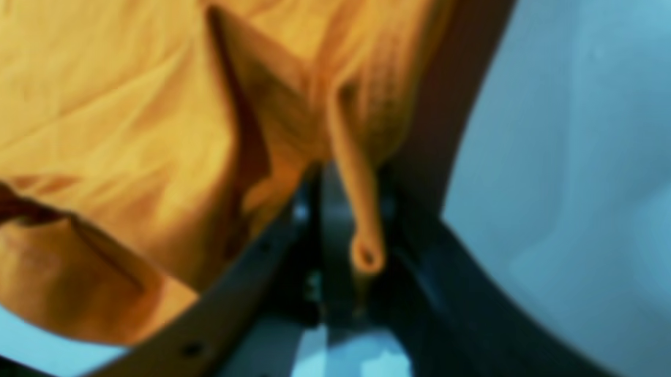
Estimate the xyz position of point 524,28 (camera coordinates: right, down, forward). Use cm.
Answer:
(4.9, -4.1, 10.4)

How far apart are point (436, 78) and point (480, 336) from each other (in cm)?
7.9

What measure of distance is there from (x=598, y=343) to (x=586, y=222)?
3.0cm

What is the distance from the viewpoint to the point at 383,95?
104 mm

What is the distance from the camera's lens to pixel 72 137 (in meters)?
0.212

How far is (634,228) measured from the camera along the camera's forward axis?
90 mm

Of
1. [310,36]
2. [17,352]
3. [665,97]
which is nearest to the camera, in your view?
[665,97]

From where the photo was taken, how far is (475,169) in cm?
11.1

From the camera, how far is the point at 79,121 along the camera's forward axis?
0.690ft

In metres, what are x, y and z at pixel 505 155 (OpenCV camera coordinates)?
(0.046, -0.009, 0.106)

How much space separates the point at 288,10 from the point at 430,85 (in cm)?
5.7

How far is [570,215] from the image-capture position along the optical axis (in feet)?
0.320

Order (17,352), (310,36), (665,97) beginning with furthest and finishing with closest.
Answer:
1. (17,352)
2. (310,36)
3. (665,97)

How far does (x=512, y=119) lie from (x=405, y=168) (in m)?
0.033

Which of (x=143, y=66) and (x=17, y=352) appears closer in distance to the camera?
(x=143, y=66)

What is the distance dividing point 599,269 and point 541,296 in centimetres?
1.5

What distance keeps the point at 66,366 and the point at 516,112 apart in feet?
0.905

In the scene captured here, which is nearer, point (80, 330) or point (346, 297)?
point (346, 297)

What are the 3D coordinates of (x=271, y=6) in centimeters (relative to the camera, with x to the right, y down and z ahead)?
(-2.2, -6.2, 14.3)

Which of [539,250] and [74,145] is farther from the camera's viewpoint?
[74,145]

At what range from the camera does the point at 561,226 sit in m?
0.099

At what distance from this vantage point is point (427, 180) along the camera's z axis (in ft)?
0.388

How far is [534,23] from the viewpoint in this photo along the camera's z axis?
0.336ft
